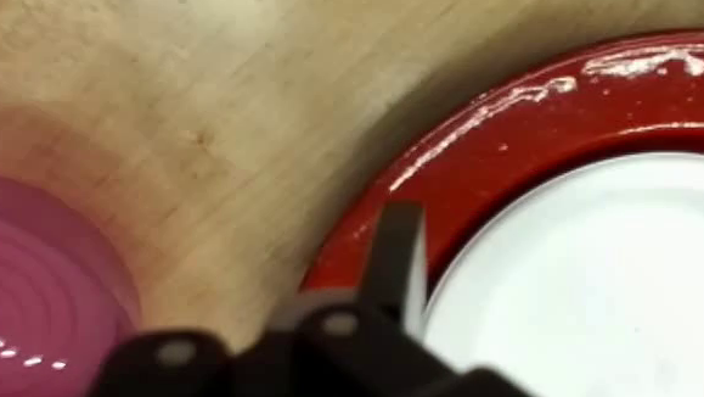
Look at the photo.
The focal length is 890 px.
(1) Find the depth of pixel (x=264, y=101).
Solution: 27.2 cm
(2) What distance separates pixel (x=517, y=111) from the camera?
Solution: 25.2 cm
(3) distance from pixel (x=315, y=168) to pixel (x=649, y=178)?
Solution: 10.3 cm
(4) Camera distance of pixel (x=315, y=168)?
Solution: 28.0 cm
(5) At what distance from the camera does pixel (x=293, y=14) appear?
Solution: 26.3 cm
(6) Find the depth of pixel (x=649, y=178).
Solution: 26.3 cm
